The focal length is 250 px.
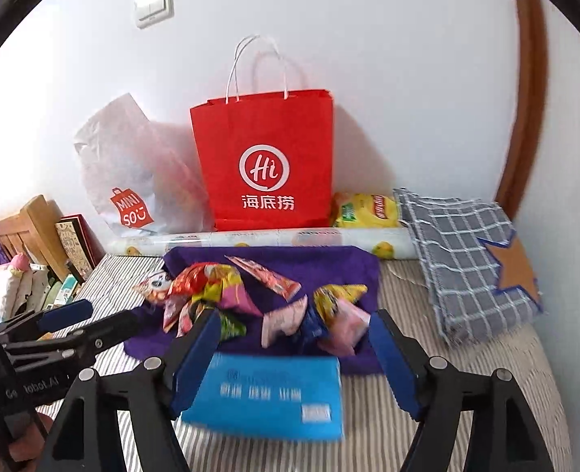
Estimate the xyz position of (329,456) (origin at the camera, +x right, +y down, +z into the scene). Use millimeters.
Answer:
(40, 231, 183)

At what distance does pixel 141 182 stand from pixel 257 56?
12.43 inches

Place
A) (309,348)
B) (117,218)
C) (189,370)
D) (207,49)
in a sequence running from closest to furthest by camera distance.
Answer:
1. (189,370)
2. (309,348)
3. (207,49)
4. (117,218)

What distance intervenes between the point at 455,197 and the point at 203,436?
679 millimetres

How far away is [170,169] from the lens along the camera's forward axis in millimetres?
430

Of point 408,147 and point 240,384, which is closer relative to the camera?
point 240,384

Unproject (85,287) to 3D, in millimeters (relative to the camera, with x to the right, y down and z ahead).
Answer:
(-447, 105, 398)

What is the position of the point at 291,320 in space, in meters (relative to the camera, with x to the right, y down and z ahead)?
(0.002, 0.103, 0.294)

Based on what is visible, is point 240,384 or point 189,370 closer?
point 189,370

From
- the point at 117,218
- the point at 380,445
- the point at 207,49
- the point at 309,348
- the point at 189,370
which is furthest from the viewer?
the point at 117,218

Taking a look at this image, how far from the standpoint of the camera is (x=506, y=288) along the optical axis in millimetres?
303

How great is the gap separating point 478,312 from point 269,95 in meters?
0.50

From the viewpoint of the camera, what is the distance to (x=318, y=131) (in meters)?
0.35

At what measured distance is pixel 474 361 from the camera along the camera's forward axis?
0.809ft

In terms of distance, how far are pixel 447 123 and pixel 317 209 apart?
13.57 inches

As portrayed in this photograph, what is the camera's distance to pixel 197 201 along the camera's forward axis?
1.610 ft

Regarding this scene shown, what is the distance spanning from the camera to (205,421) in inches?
6.91

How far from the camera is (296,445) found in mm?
197

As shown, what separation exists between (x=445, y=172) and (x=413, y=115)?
0.16m

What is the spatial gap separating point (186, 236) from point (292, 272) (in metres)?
0.21

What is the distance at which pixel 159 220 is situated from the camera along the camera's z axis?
44.5 centimetres

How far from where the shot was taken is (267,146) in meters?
0.38

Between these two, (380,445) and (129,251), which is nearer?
(380,445)
